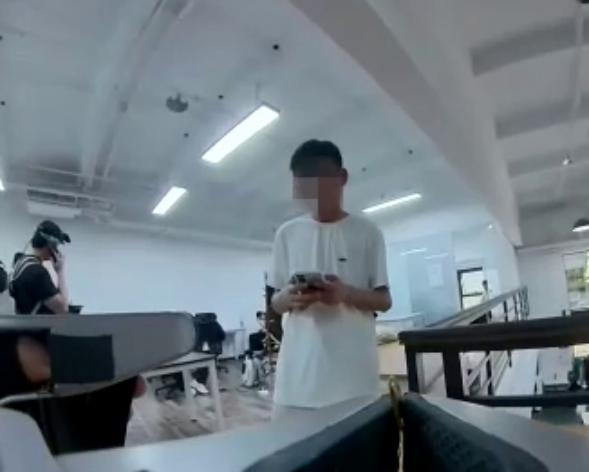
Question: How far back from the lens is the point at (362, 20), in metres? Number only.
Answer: 0.931

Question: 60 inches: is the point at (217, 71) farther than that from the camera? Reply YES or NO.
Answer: YES

